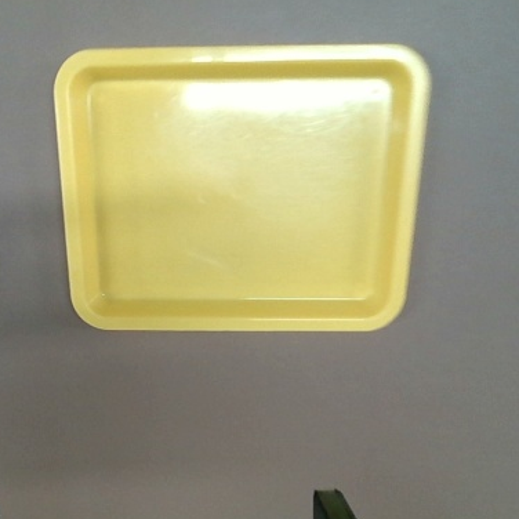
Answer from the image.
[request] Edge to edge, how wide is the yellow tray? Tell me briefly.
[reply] Roughly 33.3 cm.
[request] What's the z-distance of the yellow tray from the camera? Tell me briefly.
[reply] Roughly 52.1 cm.
